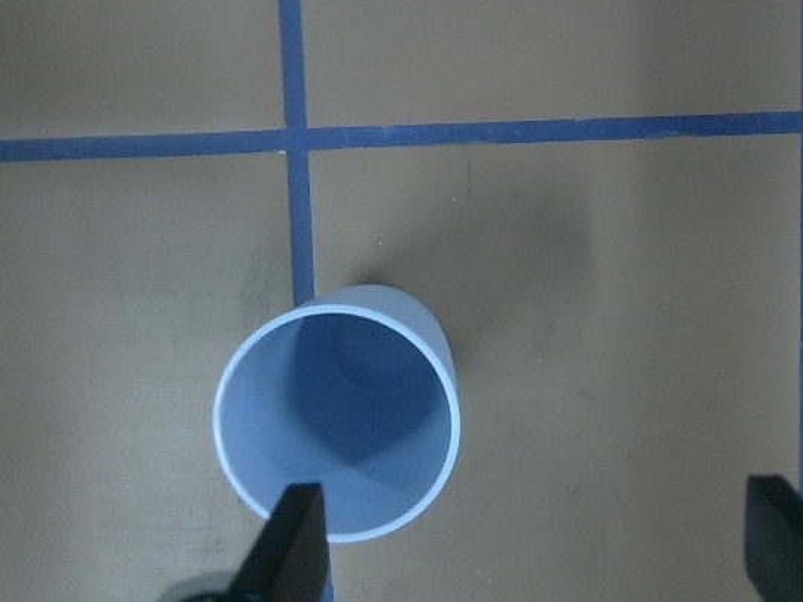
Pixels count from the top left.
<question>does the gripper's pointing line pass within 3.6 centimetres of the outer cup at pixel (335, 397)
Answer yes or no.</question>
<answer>no</answer>
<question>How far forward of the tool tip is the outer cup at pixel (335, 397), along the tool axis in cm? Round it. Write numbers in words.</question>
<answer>fourteen centimetres</answer>
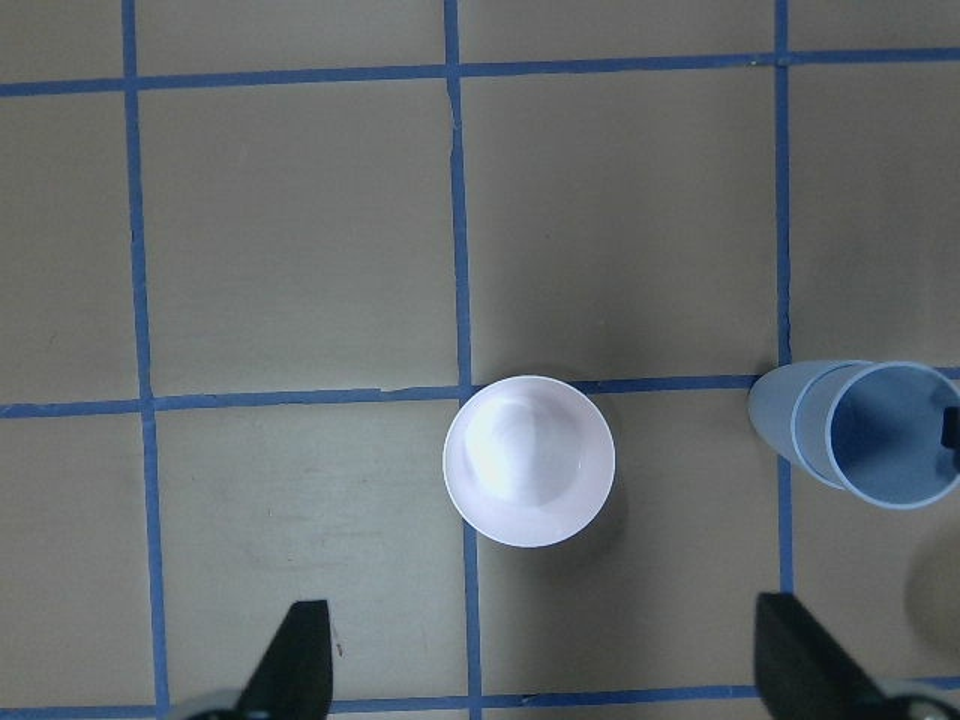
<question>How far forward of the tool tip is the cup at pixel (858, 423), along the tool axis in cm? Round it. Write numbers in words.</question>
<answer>thirty-two centimetres</answer>
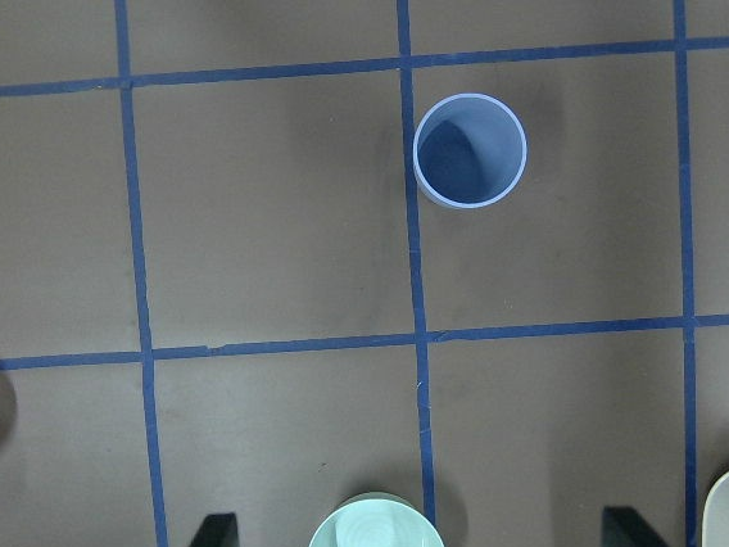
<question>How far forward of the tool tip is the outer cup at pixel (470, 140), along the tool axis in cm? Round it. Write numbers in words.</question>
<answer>thirty-six centimetres</answer>
